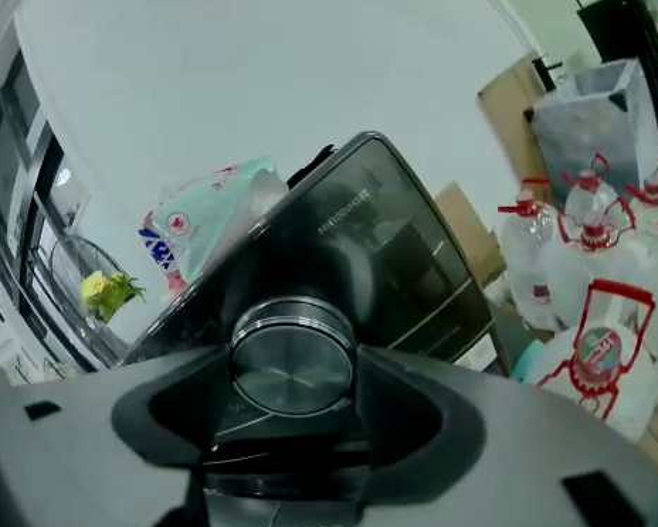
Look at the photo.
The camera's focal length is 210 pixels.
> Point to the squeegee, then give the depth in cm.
can't see any squeegee
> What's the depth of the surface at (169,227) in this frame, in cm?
17.2 cm
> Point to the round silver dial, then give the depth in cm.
(291,366), 8.9 cm
